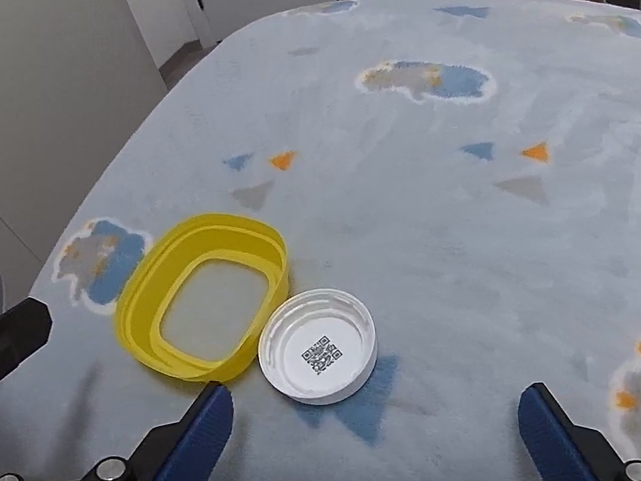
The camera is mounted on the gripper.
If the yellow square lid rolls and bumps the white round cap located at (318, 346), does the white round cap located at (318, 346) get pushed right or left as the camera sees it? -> right
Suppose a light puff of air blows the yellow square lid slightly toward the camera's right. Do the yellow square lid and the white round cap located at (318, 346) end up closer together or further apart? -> closer together
